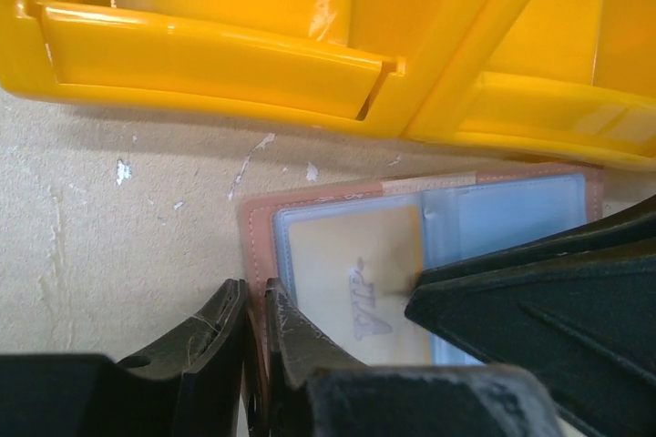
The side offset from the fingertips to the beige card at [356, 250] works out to 4.1 cm right.
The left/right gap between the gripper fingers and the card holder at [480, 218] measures 9.7 cm right.
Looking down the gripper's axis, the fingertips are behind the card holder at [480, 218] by 3.4 cm.
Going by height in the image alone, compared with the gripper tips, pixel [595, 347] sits lower.
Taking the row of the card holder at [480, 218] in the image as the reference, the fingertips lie below it.
